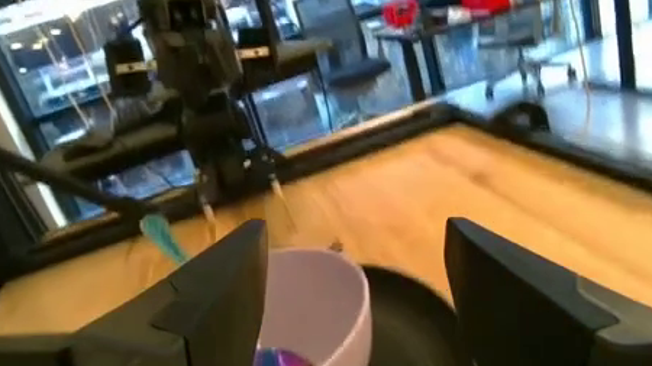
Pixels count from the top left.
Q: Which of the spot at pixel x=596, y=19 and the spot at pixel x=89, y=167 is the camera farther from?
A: spot at pixel x=596, y=19
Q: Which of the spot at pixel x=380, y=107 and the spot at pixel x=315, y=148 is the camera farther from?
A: spot at pixel x=380, y=107
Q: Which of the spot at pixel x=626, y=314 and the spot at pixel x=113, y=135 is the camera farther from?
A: spot at pixel x=113, y=135
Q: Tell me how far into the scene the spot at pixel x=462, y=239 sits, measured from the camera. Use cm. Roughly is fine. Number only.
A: 9
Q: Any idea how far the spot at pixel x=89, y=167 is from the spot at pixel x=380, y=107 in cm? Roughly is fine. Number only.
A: 288
